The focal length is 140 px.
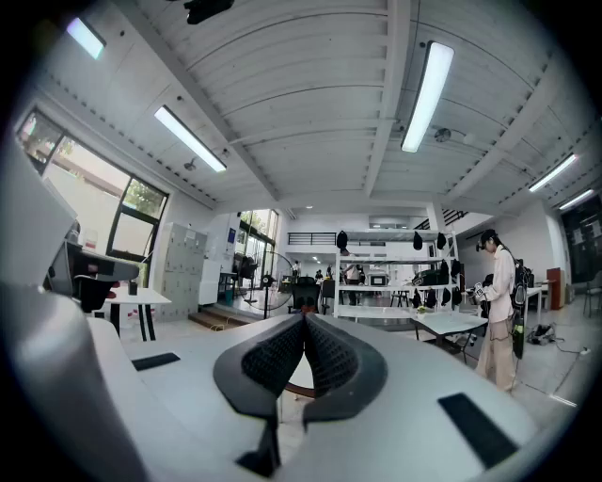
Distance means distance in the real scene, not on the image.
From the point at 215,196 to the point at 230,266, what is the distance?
232.2 cm

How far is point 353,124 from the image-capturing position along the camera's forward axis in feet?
4.87

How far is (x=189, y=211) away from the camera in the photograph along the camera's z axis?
294.5cm

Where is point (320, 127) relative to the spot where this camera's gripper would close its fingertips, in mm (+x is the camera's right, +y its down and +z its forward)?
(220, -1551, 1482)

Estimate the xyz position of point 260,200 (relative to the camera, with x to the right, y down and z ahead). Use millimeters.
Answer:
(-1096, -1023, 3400)

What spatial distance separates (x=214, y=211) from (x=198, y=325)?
300.0 centimetres

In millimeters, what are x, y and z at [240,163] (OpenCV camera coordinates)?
(-1142, -1394, 2252)

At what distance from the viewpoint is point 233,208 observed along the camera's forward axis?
11.720 feet

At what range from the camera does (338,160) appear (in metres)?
2.16

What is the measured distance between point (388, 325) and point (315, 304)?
146.3 cm

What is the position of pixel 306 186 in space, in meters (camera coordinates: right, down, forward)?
(0.045, -1.166, 2.958)

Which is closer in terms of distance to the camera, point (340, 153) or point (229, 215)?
point (340, 153)

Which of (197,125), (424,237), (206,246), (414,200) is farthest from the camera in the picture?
(206,246)

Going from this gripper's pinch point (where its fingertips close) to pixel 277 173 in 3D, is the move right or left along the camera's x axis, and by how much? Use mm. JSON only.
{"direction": "left", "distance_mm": 493}

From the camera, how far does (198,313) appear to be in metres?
2.60

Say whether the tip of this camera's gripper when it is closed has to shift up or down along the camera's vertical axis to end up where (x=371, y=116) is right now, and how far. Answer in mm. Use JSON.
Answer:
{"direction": "up", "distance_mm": 1603}

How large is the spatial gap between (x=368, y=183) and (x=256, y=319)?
3552mm

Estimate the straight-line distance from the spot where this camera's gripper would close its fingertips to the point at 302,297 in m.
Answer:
2.60

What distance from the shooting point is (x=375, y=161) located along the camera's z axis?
74.37 inches

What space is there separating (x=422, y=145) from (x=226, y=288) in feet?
18.57

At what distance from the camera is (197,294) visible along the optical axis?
106.00 inches

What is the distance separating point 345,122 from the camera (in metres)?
1.48

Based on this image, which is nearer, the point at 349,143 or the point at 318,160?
the point at 349,143

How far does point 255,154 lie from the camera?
6.850ft

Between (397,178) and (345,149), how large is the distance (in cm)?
125.7

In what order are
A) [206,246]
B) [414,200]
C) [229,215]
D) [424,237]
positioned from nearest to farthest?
[424,237]
[414,200]
[206,246]
[229,215]

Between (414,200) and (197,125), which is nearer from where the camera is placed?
(197,125)
